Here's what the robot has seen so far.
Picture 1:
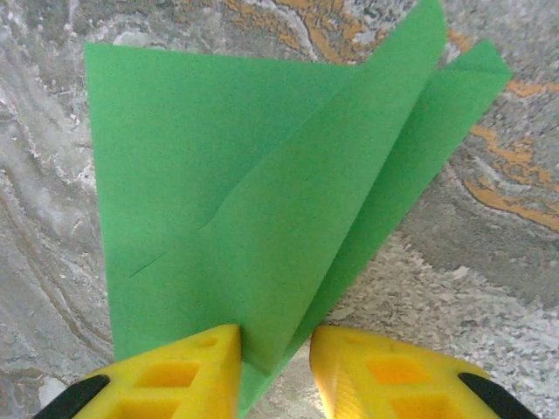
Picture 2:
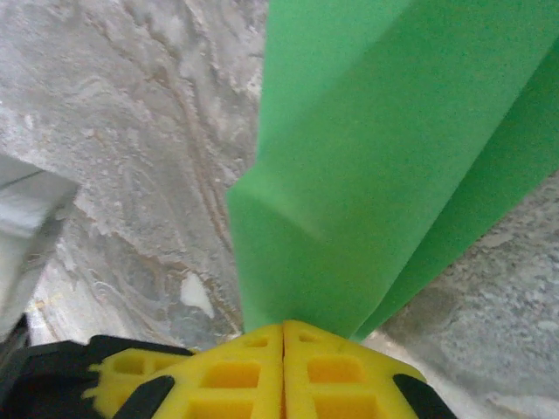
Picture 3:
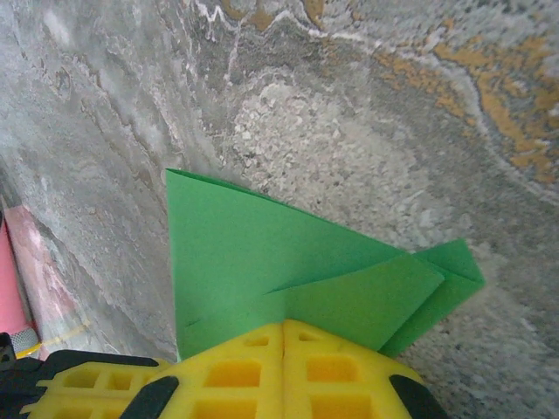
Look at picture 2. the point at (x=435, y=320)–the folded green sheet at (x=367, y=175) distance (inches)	1.6
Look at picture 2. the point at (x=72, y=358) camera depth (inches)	4.3
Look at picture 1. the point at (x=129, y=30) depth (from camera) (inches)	3.2
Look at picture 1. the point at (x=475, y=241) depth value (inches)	2.9
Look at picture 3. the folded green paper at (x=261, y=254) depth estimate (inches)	3.6
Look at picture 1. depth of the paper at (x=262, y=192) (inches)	3.2
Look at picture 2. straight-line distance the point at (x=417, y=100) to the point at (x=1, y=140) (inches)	12.4
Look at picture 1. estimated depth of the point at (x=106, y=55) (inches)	3.3
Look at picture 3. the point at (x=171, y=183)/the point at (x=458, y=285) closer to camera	point at (x=458, y=285)
